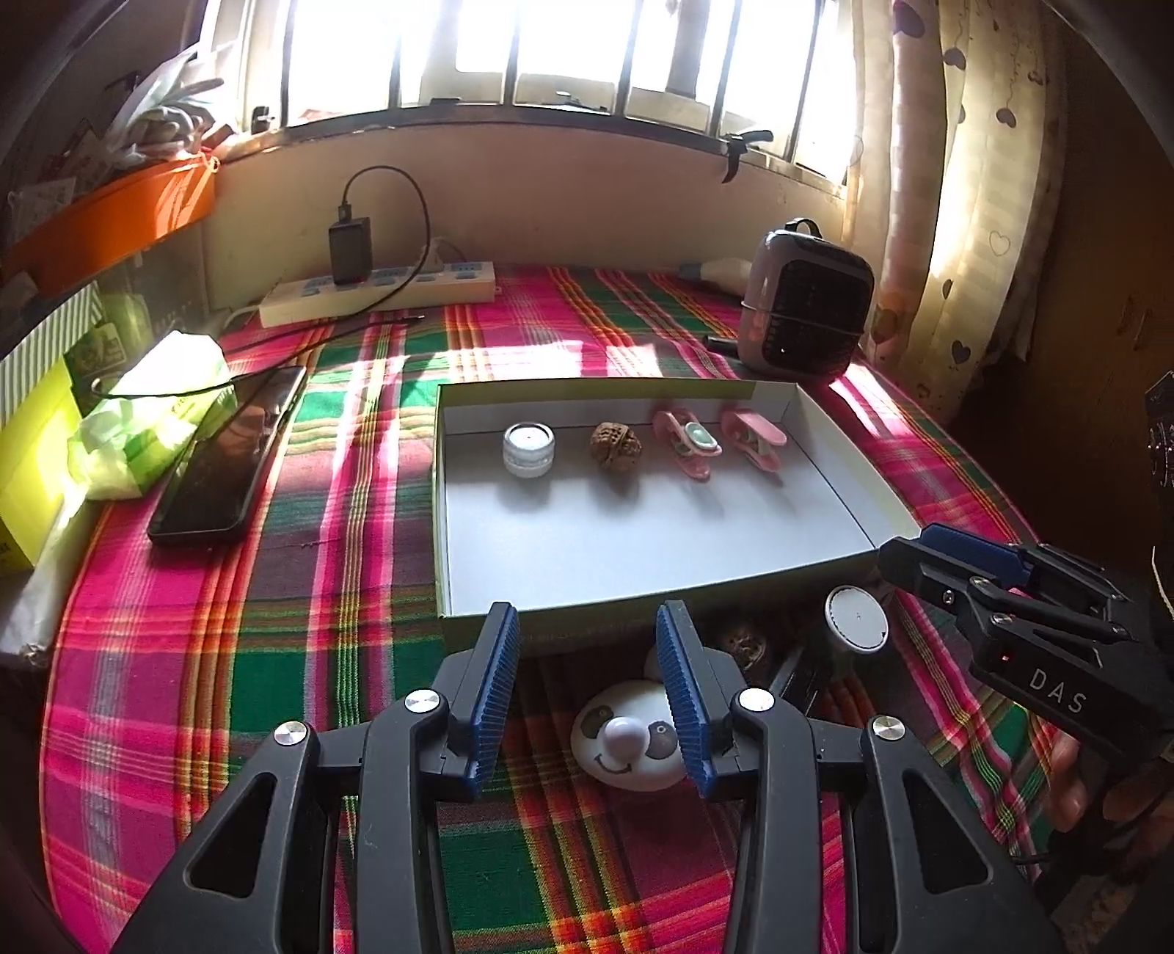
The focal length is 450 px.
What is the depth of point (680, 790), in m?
0.134
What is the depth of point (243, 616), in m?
0.154
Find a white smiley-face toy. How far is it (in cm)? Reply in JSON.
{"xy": [621, 737], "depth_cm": 12.6}
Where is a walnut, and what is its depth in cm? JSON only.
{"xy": [617, 448], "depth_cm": 23.1}
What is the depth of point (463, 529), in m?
0.205
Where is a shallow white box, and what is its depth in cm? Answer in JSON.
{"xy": [585, 548], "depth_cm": 20.9}
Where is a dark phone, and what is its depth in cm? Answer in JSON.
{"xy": [210, 494], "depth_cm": 19.7}
